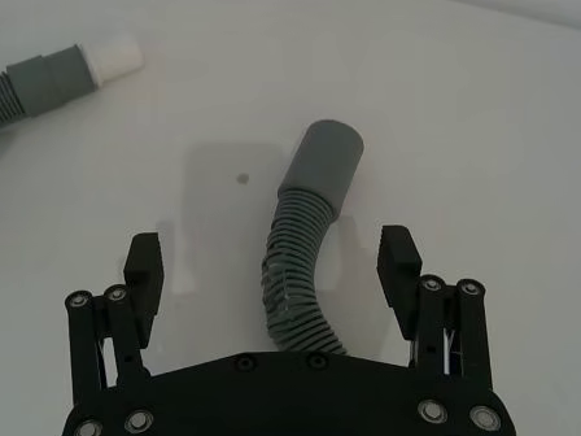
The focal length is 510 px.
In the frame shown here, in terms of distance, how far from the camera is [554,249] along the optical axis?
0.23 metres

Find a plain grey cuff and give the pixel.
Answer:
(327, 152)

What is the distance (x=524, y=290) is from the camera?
0.22m

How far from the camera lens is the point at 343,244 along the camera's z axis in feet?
0.74

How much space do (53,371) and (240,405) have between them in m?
0.12

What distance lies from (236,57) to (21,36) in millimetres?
127

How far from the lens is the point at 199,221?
0.739 feet

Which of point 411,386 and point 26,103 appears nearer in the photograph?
point 411,386

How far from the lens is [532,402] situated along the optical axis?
0.20 meters

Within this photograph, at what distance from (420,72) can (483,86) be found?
0.03 meters

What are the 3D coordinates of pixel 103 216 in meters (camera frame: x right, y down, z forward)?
(-0.084, -0.001, 0.223)

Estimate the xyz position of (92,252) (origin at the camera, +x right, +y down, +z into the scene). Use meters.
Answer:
(-0.086, 0.015, 0.215)

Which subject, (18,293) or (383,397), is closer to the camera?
(383,397)

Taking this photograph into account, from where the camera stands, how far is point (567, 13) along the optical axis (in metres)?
0.32

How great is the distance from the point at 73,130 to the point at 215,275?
10.7 cm

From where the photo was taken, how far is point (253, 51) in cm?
27.3

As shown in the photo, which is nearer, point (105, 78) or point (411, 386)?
point (411, 386)

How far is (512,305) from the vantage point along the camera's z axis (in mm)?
214
